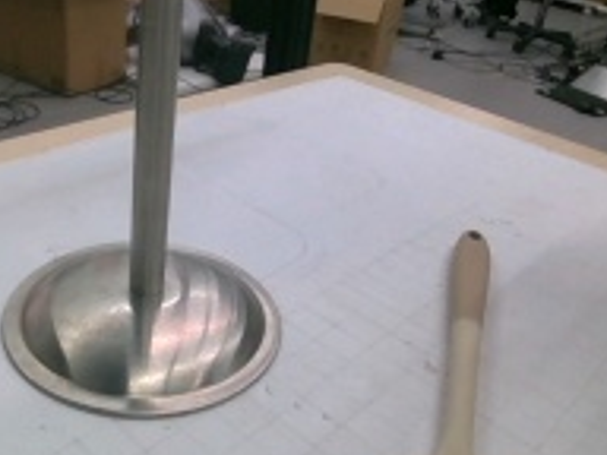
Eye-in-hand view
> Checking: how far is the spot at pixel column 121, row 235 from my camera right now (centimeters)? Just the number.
44.3
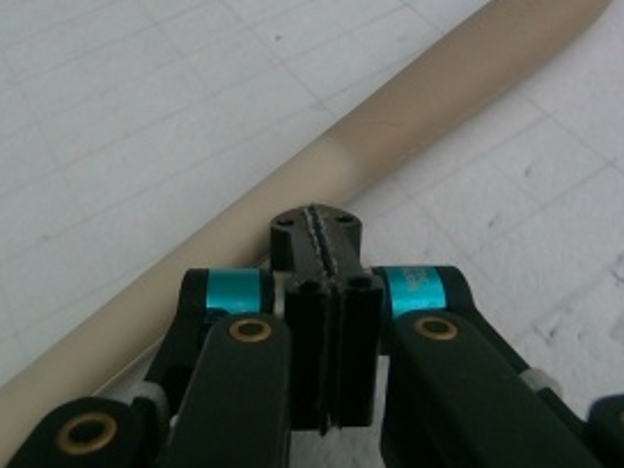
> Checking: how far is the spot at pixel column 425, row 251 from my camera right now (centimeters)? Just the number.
11.8
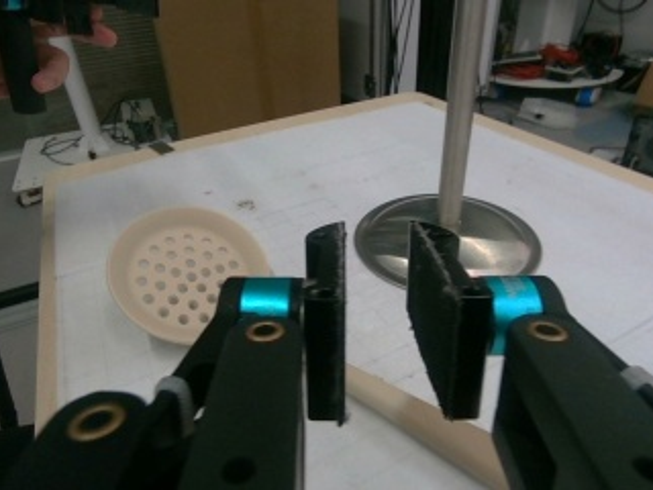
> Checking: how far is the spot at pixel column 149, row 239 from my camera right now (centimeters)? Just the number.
29.8
